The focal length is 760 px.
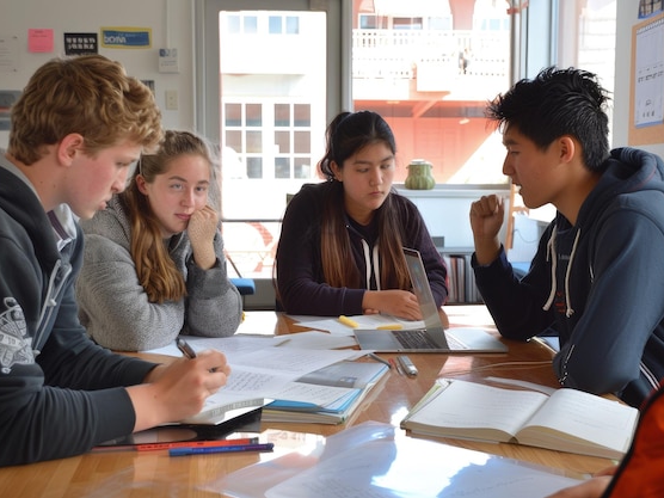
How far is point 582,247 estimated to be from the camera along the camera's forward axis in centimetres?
150

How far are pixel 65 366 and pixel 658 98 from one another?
104 inches

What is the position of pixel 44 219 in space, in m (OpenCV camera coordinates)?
(-0.37, -0.04, 0.97)

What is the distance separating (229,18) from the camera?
4.38 m

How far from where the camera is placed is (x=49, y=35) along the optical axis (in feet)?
13.6

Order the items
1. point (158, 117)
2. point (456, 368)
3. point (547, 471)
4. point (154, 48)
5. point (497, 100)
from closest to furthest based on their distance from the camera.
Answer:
point (547, 471) < point (158, 117) < point (456, 368) < point (497, 100) < point (154, 48)

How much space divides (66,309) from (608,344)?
2.92 ft

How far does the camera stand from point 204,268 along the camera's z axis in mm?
1747

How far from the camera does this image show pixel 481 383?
1.29 metres

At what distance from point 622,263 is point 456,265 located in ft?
9.46

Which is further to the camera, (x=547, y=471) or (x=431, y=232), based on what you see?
(x=431, y=232)

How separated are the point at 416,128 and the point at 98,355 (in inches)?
144

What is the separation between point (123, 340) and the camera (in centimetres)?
151

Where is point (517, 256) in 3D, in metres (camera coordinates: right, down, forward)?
(1.13, 0.04, 4.62)

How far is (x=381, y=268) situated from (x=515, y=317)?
541 millimetres

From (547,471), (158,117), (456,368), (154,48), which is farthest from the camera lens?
(154,48)

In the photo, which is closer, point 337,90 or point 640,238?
point 640,238

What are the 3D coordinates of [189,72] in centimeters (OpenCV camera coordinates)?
(-81, -100, 426)

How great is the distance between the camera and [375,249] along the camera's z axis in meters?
2.21

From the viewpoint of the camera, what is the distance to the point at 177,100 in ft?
14.0

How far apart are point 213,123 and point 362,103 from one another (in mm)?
908

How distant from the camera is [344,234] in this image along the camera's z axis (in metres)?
2.20

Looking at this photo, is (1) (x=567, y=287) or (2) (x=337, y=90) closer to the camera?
(1) (x=567, y=287)
